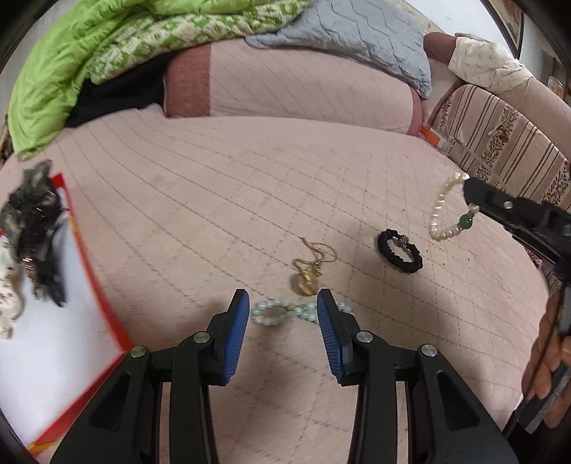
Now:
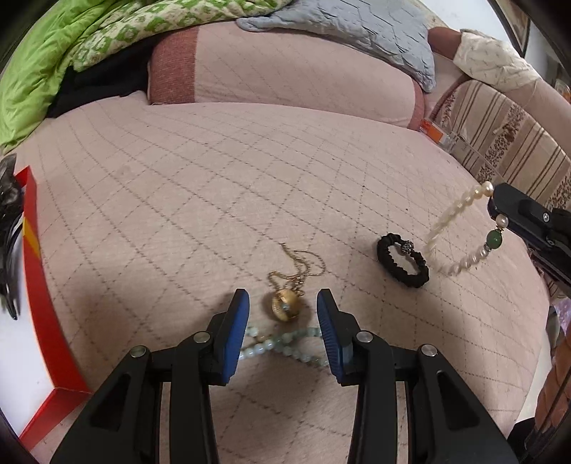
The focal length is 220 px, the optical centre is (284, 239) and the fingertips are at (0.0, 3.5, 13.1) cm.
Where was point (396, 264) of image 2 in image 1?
[394, 253]
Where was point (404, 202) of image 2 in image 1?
[402, 203]
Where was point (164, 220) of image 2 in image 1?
[204, 220]
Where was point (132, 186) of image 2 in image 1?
[169, 192]
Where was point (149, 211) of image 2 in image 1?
[189, 213]
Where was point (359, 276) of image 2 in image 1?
[363, 262]
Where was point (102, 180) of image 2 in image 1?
[139, 187]
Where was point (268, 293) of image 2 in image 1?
[294, 275]
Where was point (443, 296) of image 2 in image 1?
[437, 281]
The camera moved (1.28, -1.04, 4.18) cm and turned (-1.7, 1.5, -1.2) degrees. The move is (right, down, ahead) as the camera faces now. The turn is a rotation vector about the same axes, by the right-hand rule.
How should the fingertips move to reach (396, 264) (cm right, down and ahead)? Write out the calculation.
In image 1: (394, 253)
Lens distortion: too large to triangulate
Depth by eye: about 16.7 cm
Right of the camera: about 9.5 cm
Down from the camera: about 2.1 cm
Offset = (right, down, depth) - fingertips = (9.5, 2.1, 16.7) - (0.0, 3.5, 13.1) = (9.5, -1.4, 3.6) cm
Would the fingertips close on that exact spot? no
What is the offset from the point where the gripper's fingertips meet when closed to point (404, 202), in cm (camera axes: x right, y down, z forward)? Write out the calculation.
In image 1: (402, 203)
Lens distortion: too large to triangulate
Depth by eye: about 25.0 cm
Right of the camera: about 15.6 cm
Down from the camera: about -4.7 cm
Offset = (right, down, depth) - fingertips = (15.6, -4.7, 25.0) - (0.0, 3.5, 13.1) = (15.6, -8.2, 11.9) cm
Would the fingertips close on that exact spot? no
